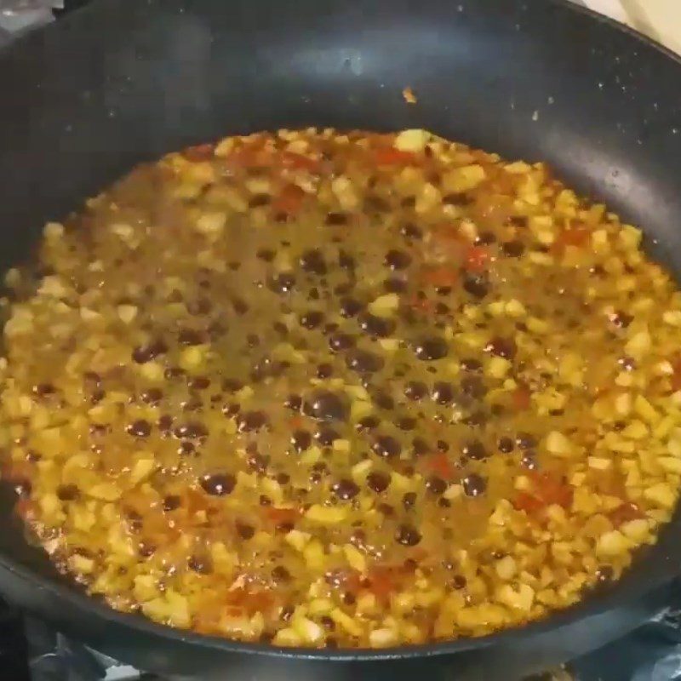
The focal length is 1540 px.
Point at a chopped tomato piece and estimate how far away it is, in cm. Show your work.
Position in the image: (544, 494)
Endpoints: (513, 504), (569, 485)
Apparent span = sqrt((569 - 513)^2 + (504 - 485)^2) = 59 px
Real span ≈ 2.1 cm
Depth = focal length * real span / apparent span = 1540 * 2.1 / 59 = 54.8 cm
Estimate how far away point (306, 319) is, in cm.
59.0
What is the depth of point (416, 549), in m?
0.530
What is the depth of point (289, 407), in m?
0.564
